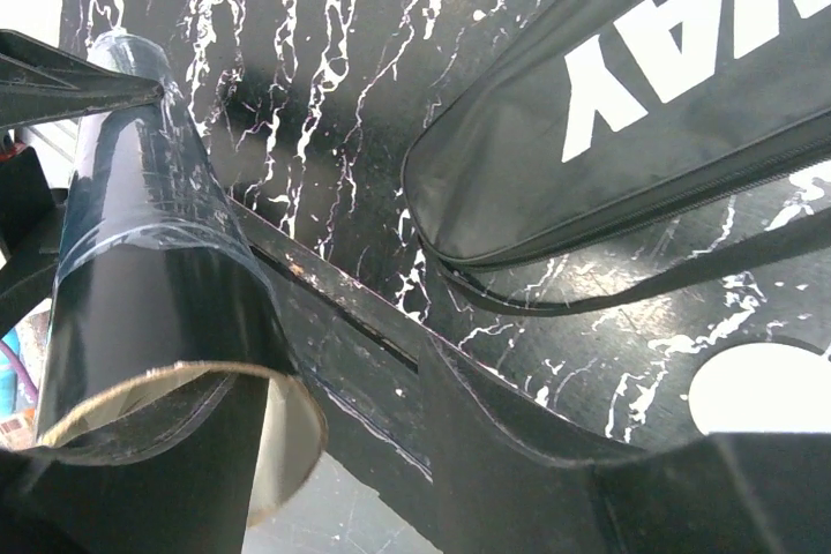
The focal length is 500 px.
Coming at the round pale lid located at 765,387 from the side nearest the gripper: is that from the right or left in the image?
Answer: left
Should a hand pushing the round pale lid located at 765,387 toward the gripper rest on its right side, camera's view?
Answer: yes
